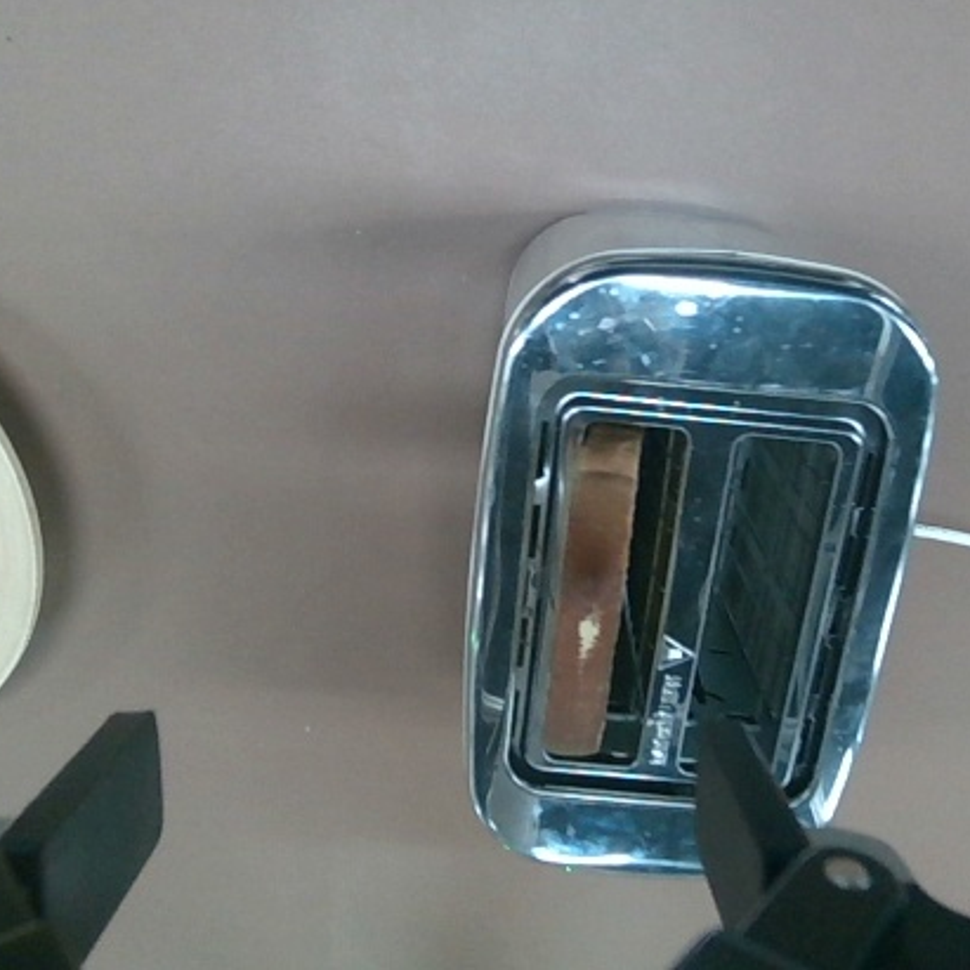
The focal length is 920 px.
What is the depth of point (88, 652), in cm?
55.8
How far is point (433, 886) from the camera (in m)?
0.600
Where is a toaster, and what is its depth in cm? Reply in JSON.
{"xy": [718, 331], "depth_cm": 30.0}
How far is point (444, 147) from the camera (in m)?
0.465
